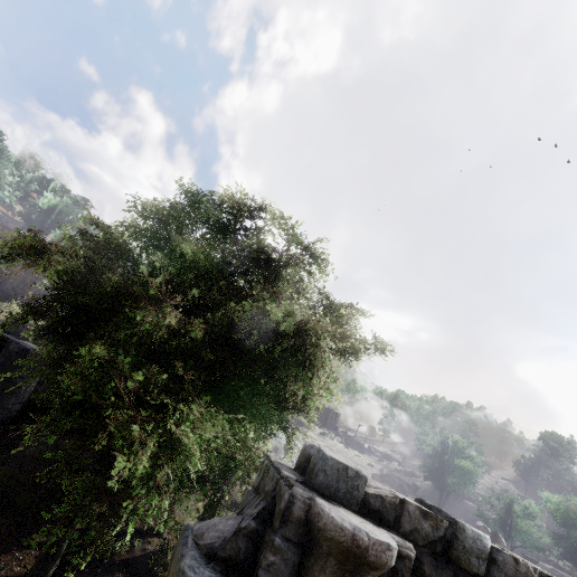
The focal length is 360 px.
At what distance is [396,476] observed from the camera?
76.0 meters

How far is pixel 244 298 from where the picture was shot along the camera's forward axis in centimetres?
920

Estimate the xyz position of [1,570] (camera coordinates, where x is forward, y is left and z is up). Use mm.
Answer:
(8136, 6581, -6414)

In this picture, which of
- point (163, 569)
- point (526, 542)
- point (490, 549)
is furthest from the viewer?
point (526, 542)

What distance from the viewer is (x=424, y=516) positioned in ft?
12.5

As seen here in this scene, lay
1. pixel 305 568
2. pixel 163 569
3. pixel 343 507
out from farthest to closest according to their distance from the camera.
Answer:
pixel 163 569 → pixel 343 507 → pixel 305 568

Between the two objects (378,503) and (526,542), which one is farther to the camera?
(526,542)

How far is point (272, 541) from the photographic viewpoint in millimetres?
3174

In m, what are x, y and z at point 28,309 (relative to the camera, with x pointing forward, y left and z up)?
(8.48, 6.45, -0.49)

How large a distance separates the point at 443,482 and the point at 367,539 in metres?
67.6

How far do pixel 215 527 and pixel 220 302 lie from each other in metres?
6.74

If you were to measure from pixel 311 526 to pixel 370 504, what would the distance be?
31.5 inches

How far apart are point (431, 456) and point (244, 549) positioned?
6971 centimetres

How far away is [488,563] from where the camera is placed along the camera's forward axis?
3845mm

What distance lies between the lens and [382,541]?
10.0ft

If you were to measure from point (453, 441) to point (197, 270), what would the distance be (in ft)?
217

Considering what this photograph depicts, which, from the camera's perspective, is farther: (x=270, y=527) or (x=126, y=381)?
(x=126, y=381)

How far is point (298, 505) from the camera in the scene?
3.27 metres

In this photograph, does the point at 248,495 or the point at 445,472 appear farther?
the point at 445,472

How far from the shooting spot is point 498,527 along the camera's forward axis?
49.2 m

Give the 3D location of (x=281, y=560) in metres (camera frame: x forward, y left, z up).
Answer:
(3.14, 0.08, -2.27)

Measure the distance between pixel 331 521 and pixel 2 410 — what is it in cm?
1465

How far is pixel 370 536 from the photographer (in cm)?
304
